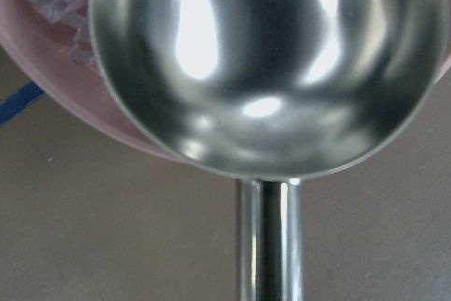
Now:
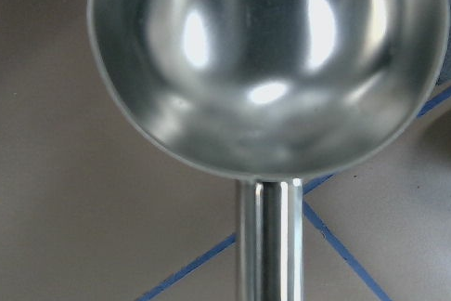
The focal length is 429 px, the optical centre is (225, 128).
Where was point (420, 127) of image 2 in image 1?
out of view
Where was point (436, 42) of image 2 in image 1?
moved
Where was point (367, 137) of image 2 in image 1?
moved
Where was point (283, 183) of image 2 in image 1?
moved
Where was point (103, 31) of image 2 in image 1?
moved
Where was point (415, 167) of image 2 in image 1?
out of view
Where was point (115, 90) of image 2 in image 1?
moved
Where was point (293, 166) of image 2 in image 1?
on the gripper
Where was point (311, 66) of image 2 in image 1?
moved
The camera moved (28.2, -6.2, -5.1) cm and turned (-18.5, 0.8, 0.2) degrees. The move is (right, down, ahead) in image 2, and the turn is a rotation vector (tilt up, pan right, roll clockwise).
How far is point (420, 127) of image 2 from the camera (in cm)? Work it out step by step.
Match in image 1: out of view, so can't triangulate
Depth by eye ≈ 39.3 cm
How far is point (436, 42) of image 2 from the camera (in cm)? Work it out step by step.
Match in image 1: it moved, so can't triangulate
Depth by eye ≈ 14.2 cm
